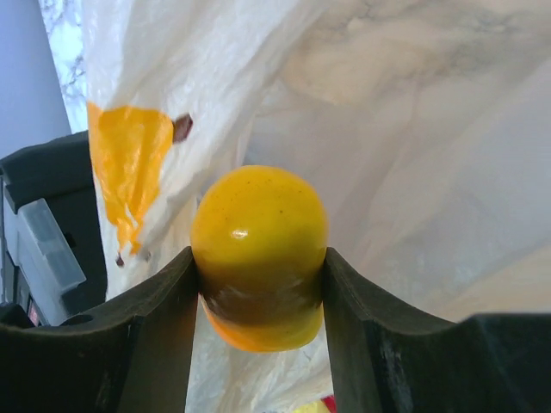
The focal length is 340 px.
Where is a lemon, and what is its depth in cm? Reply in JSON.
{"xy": [261, 228], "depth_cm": 11.5}
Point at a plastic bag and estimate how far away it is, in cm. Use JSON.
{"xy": [397, 103], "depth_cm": 25.6}
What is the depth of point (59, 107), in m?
0.697
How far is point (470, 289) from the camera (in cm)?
25.6
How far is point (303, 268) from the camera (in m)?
0.122
